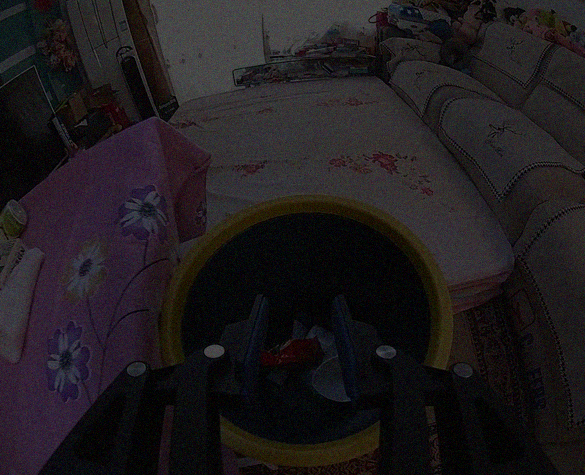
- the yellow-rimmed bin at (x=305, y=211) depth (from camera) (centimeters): 25.5
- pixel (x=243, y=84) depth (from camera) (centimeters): 204.1
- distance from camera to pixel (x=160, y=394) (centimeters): 6.1
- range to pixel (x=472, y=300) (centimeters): 73.3
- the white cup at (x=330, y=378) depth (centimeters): 25.8
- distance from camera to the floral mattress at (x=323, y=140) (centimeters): 120.7
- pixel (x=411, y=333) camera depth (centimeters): 19.6
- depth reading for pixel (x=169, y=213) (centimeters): 25.5
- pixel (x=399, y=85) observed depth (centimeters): 142.2
